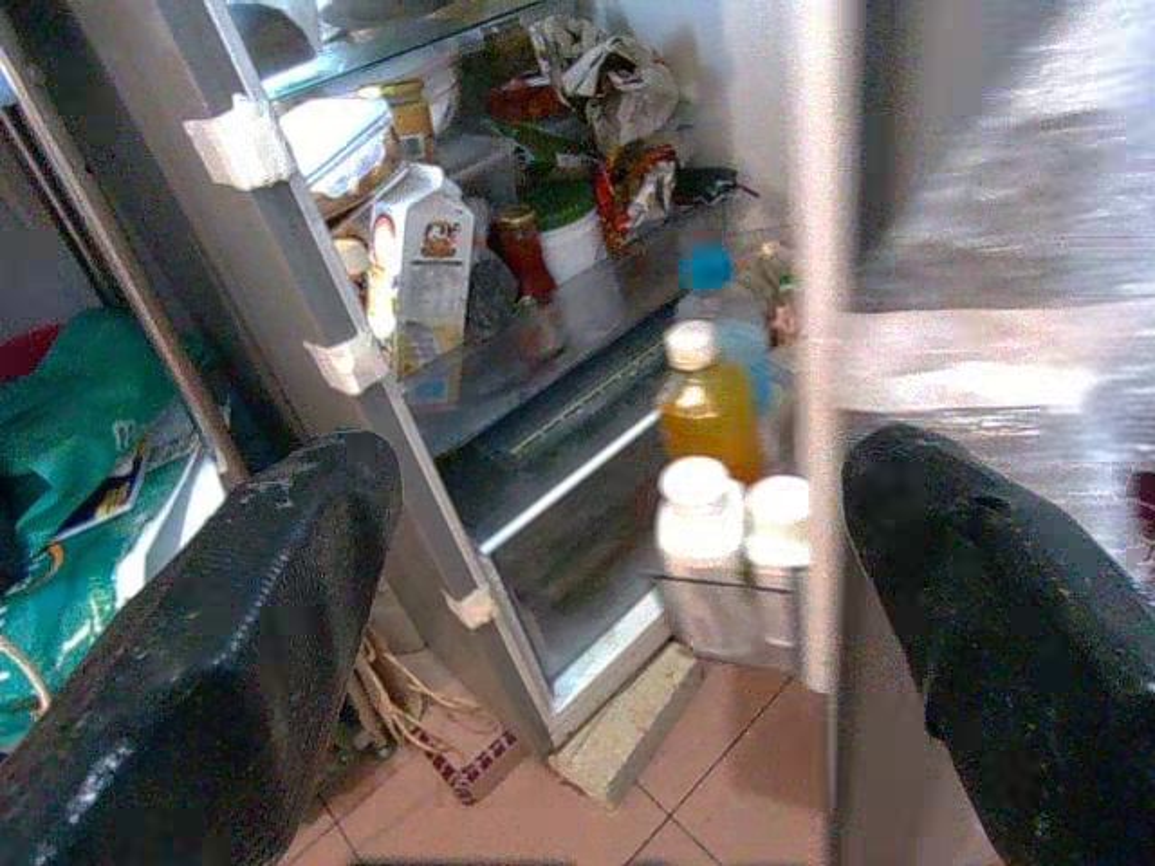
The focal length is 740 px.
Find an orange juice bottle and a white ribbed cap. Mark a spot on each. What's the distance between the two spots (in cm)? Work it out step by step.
Orange juice bottle: pixel (708, 397), depth ~ 49.4 cm
White ribbed cap: pixel (692, 350), depth ~ 46.4 cm
Difference across the image ~ 3.2 cm
Depth difference = 49.4 - 46.4 = 3.0 cm
Total distance = sqrt(difference across the image**2 + depth difference**2) = sqrt(3.2**2 + 3.0**2) = 4.4 cm
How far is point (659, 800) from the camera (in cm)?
84.5
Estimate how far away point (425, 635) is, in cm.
92.1
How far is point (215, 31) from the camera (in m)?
0.368
